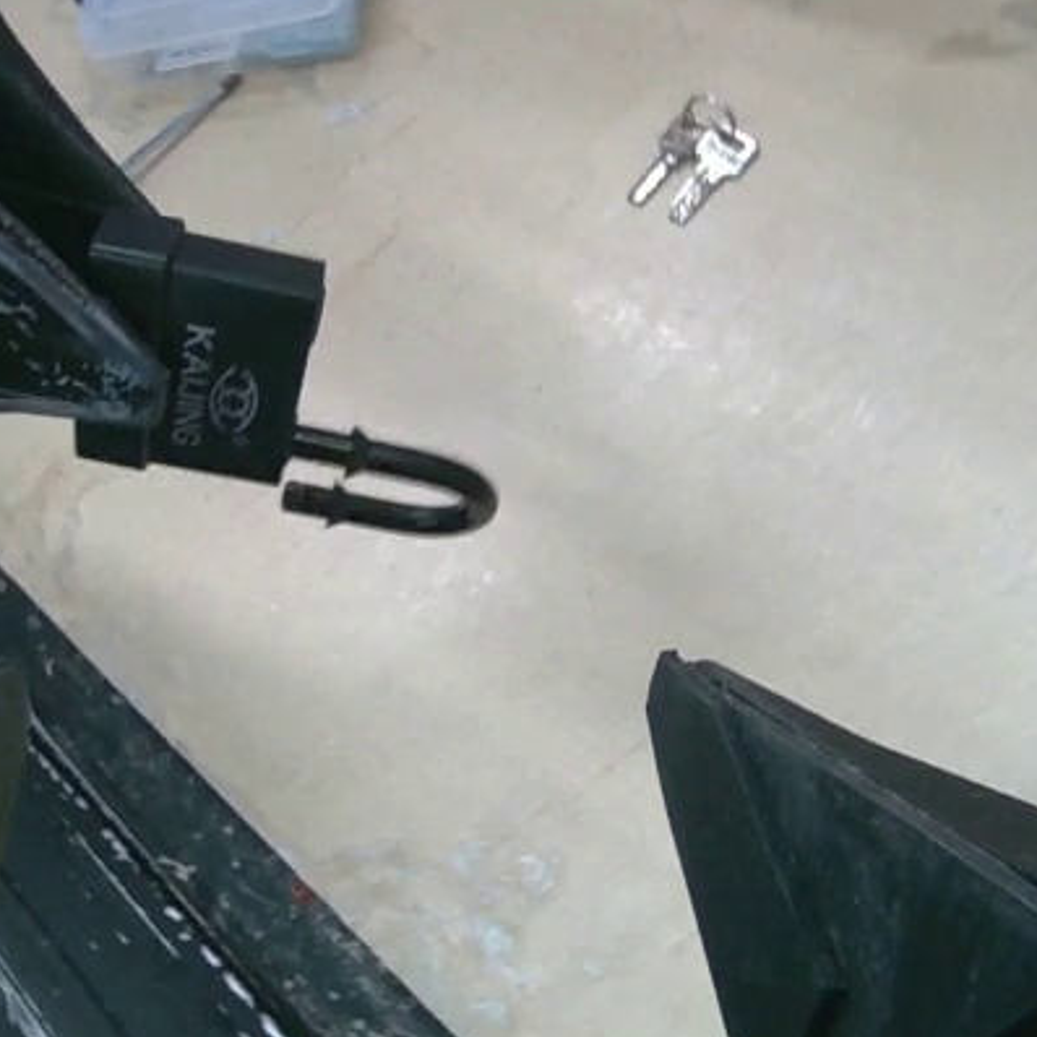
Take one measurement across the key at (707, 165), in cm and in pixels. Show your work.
True size ≈ 3.7 cm
Opposite edges: (673, 200), (743, 130)
Size in the image = √((743 - 673)² + (200 - 130)²) = 99 px
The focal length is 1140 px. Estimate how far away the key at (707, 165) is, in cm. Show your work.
Distance from the camera = focal length · true size / size in the image = 1140 · 3.7 / 99 = 42.6 cm
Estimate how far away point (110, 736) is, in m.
0.430
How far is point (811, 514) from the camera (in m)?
0.359
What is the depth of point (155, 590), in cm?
44.8
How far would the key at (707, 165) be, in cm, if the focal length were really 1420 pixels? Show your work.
Distance from the camera = focal length · true size / size in the image = 1420 · 3.7 / 99 = 53.1 cm
